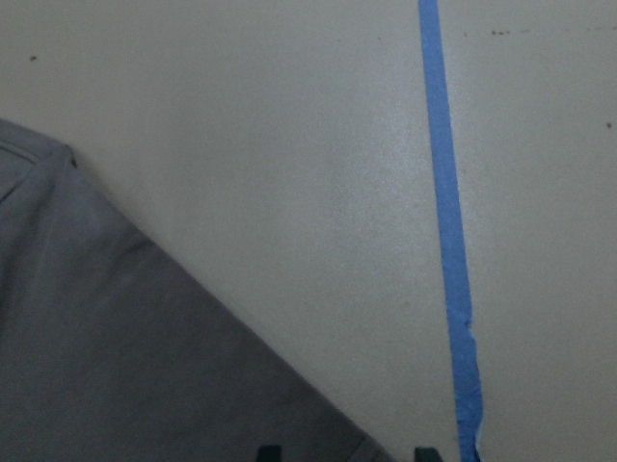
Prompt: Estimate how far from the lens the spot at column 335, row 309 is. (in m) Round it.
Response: 0.18

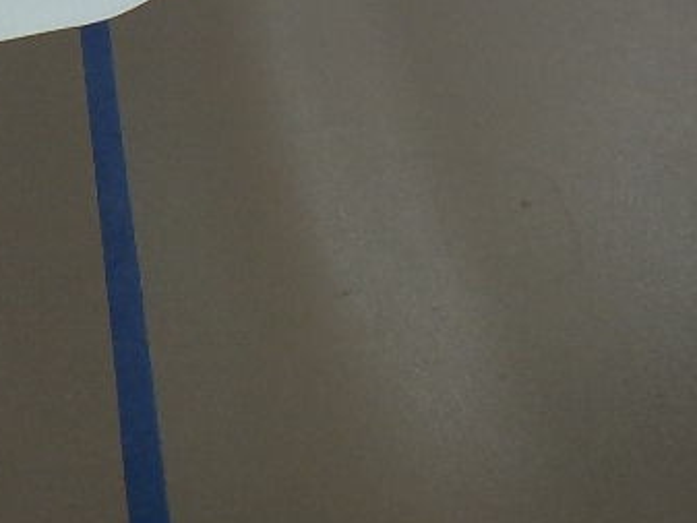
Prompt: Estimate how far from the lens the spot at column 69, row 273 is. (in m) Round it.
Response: 0.29

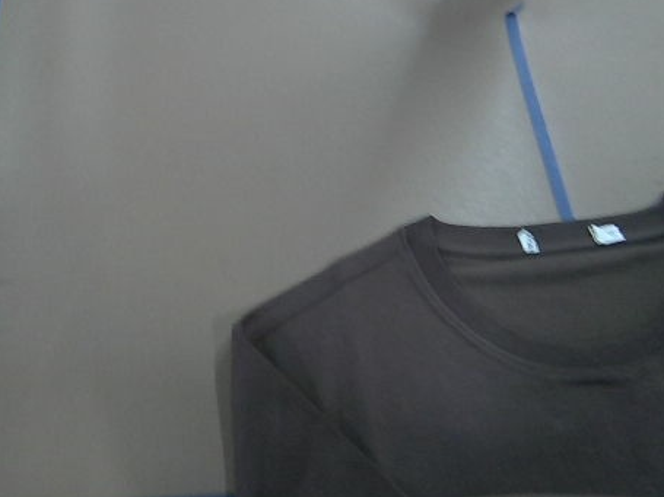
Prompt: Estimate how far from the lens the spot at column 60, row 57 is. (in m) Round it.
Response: 0.48

